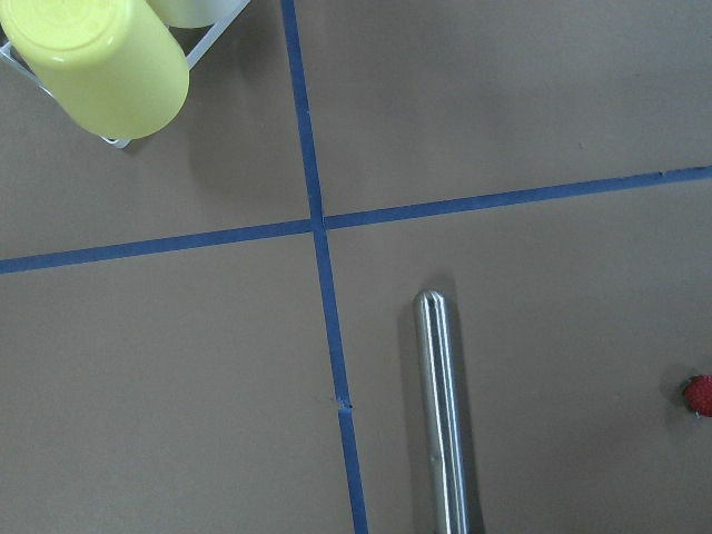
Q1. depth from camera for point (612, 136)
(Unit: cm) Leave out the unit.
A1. 39.3

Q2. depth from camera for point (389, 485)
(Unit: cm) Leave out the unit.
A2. 38.1

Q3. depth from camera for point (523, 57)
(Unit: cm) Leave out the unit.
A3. 39.1

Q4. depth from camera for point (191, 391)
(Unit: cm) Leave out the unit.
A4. 37.6

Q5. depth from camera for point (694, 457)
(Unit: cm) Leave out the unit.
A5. 39.1

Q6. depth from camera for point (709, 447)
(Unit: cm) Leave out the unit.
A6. 39.2

